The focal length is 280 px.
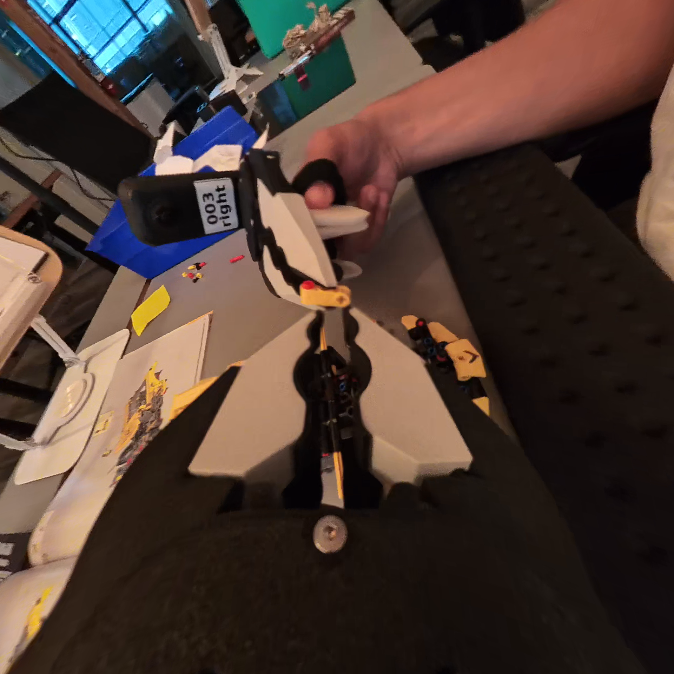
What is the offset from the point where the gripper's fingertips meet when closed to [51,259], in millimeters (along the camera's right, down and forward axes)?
(-402, -94, 245)

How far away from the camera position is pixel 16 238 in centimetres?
38.3

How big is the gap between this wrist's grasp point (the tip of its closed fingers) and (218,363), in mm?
227

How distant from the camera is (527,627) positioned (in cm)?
4.0

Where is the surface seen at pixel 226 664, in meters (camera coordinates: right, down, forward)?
(-0.015, 0.043, 0.037)

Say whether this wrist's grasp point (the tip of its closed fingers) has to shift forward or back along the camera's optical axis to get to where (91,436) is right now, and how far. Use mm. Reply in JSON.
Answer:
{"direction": "forward", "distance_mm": 227}

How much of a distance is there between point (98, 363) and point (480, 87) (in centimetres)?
61.7

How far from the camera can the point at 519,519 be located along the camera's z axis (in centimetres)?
5.5

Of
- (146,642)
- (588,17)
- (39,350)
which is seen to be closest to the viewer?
(146,642)

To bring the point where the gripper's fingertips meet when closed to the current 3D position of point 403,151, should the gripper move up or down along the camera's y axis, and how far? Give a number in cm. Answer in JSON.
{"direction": "up", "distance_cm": 14.7}

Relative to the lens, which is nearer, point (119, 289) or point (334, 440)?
point (334, 440)

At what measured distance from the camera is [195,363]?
347 mm

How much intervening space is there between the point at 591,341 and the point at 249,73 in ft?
4.491

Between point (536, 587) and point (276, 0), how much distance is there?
1.442 m

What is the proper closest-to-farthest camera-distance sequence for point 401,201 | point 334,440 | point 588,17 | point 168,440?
1. point 168,440
2. point 334,440
3. point 588,17
4. point 401,201

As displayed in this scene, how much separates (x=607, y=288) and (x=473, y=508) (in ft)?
0.582

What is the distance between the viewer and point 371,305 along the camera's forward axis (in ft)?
0.870

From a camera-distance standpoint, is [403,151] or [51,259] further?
[51,259]

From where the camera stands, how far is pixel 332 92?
22.77 inches

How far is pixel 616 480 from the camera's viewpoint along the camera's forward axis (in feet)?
0.412

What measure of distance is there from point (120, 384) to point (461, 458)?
0.485 meters

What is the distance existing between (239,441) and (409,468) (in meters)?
0.041

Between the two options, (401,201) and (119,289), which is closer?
(401,201)

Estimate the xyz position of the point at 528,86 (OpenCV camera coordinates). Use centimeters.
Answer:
(14.9, -19.4, 22.0)

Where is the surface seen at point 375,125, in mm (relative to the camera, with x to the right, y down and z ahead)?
(31, -171, 228)

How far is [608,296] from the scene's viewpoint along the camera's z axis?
0.526ft

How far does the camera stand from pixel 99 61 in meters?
4.642
